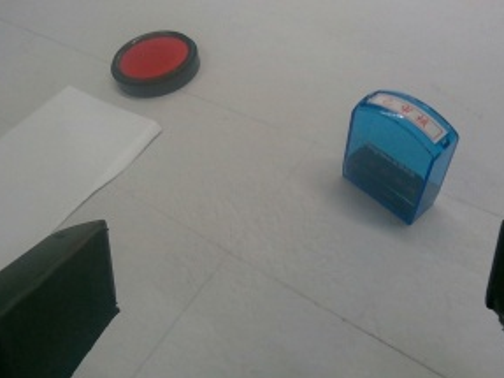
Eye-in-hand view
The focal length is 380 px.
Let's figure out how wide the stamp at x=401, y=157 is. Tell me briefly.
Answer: Just about 5.5 cm.
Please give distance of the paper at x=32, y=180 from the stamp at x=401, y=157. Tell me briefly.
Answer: Close to 23.4 cm.
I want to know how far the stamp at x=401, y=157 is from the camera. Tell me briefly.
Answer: Around 17.9 cm.
